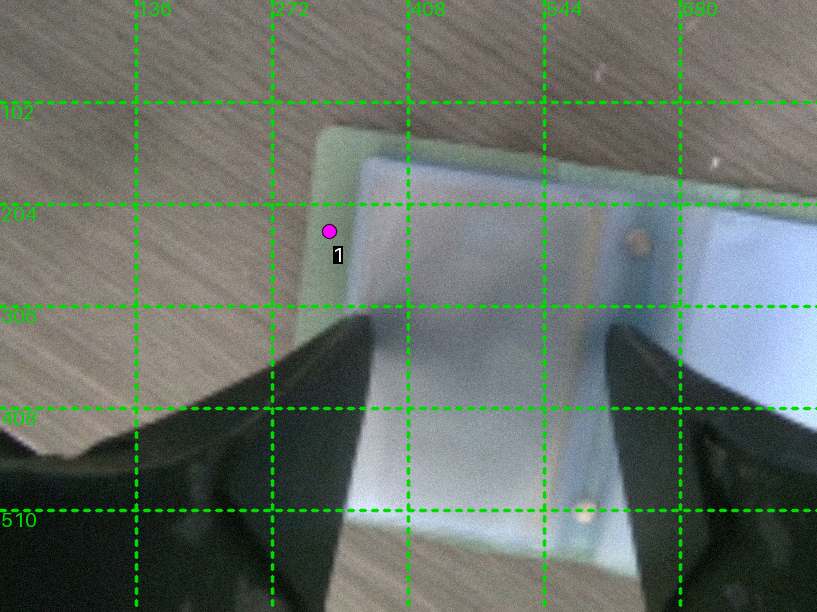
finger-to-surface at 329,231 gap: 1.9 inches
